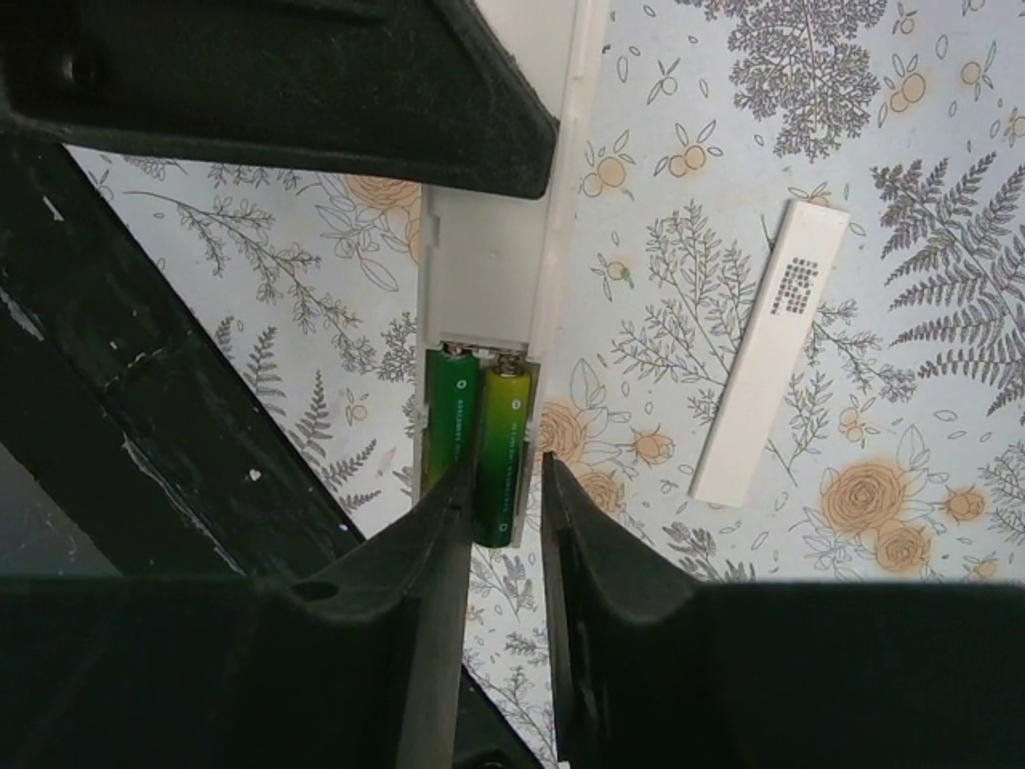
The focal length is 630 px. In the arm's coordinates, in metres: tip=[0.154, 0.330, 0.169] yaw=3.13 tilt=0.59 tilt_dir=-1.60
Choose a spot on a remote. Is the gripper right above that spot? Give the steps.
Remote: pixel (481, 273)
Spot straight below the gripper: (507, 472)
Offset right in the image ≈ -0.005 m
Offset up in the image ≈ 0.048 m
Image right, in the arm's axes = (cos(yaw), sin(yaw)) = (cos(3.13), sin(3.13)) = (-1.000, 0.012)
Image up, in the arm's axes = (-sin(yaw), cos(yaw)) = (-0.012, -1.000)
Move = offset right · image right + offset up · image up = -0.005 · (-1.000, 0.012) + 0.048 · (-0.012, -1.000) = (0.004, -0.048) m
Goal = tip + move = (0.154, 0.330) + (0.004, -0.048) = (0.158, 0.282) m
Distance to move = √(0.004² + (-0.048)²) = 0.048 m
Lined up (within 0.02 m)? 0.048 ≥ 0.02, so no
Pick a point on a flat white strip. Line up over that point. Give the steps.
Flat white strip: pixel (767, 378)
Spot straight below the gripper: (507, 472)
Offset right in the image ≈ 0.125 m
Offset up in the image ≈ -0.020 m (measured in the arm's xy plane; from this camera angle, the point appears above the landing spot)
Image right, in the arm's axes = (cos(yaw), sin(yaw)) = (cos(3.13), sin(3.13)) = (-1.000, 0.012)
Image up, in the arm's axes = (-sin(yaw), cos(yaw)) = (-0.012, -1.000)
Move = offset right · image right + offset up · image up = 0.125 · (-1.000, 0.012) + (-0.020) · (-0.012, -1.000) = (-0.125, 0.022) m
Goal = tip + move = (0.154, 0.330) + (-0.125, 0.022) = (0.029, 0.352) m
Distance to move = √((-0.125)² + 0.022²) = 0.127 m
Lined up already (within 0.02 m)? 0.127 ≥ 0.02, so no
